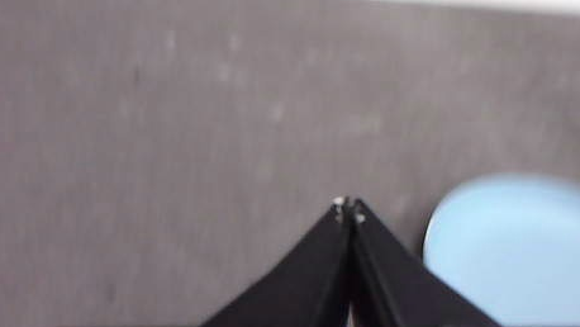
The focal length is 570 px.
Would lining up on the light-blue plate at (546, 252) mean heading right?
yes
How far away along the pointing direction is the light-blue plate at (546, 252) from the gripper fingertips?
about 20.4 cm
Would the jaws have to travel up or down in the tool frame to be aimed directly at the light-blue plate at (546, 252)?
down
